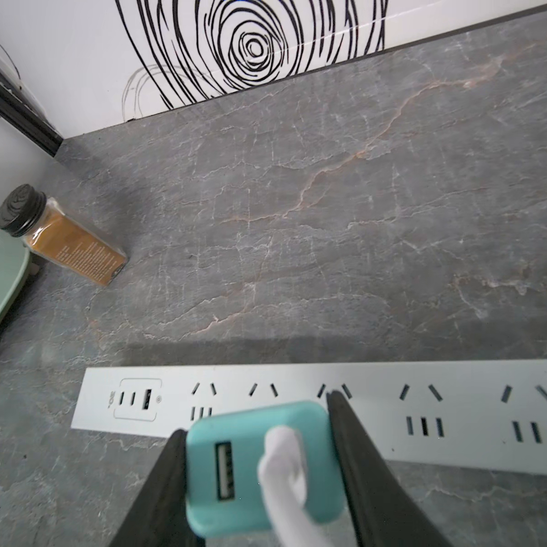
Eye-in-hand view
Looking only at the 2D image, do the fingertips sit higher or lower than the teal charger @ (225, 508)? higher
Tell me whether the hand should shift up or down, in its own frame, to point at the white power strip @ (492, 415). down
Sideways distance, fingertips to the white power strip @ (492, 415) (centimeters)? right 10.6
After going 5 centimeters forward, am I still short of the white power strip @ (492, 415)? no
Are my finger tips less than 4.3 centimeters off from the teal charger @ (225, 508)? yes
